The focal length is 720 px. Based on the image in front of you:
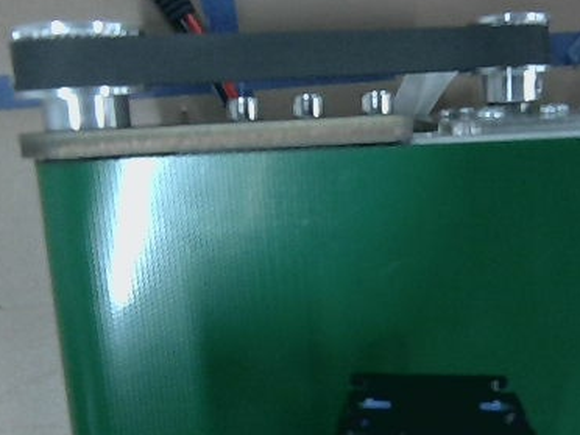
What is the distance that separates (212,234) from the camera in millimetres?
153

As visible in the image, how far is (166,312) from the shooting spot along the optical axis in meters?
0.156

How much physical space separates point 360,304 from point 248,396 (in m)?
0.032

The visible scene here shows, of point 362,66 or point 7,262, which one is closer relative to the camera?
point 362,66

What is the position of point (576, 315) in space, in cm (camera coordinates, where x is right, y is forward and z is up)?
(6.3, 15.3, -2.2)

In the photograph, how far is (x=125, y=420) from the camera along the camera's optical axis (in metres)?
0.160

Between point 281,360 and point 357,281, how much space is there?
0.024 m

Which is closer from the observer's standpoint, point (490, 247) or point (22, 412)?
point (490, 247)

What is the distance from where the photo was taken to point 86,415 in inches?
6.36

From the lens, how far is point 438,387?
0.145 metres

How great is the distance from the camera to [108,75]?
0.152 meters

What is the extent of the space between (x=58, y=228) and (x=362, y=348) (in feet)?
0.224

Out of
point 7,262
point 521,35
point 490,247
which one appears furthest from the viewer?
point 7,262

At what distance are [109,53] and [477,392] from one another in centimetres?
10.1

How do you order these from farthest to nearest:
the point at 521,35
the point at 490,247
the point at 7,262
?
the point at 7,262 → the point at 521,35 → the point at 490,247

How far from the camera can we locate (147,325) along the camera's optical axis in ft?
0.513

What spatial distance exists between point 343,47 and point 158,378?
3.26 inches

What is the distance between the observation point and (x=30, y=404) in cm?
24.0

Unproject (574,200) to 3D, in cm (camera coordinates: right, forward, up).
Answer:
(6.0, 14.9, 0.4)

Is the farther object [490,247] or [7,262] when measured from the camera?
[7,262]

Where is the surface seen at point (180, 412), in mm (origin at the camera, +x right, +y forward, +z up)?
(-24, 159, -42)

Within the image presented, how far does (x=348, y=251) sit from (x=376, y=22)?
0.304ft

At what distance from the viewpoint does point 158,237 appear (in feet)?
0.502
